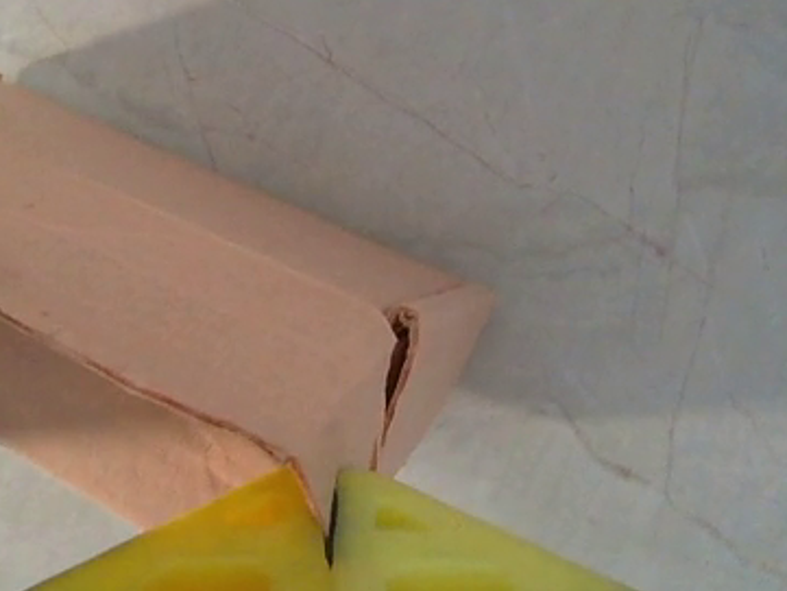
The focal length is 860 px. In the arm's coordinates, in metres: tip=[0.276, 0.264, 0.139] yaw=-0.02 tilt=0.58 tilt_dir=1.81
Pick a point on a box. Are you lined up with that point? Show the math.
Box: at (166, 334)
Going straight down, the gripper lands at: (412, 385)
Gap right in the picture ≈ -0.021 m
Gap up in the picture ≈ 0.020 m
Picture right, in the arm's axes = (cos(yaw), sin(yaw)) = (cos(-0.02), sin(-0.02)) = (1.000, -0.020)
Picture up, in the arm's axes = (-sin(yaw), cos(yaw)) = (0.020, 1.000)
Move = gap right * picture right + gap up * picture up = -0.021 * (1.000, -0.020) + 0.020 * (0.020, 1.000) = (-0.021, 0.020) m
Target = tip + move = (0.276, 0.264) + (-0.021, 0.020) = (0.255, 0.284) m
Distance to move = sqrt((-0.021)^2 + 0.020^2) = 0.029 m
Lined up (within 0.02 m)? 0.029 >= 0.02, so no
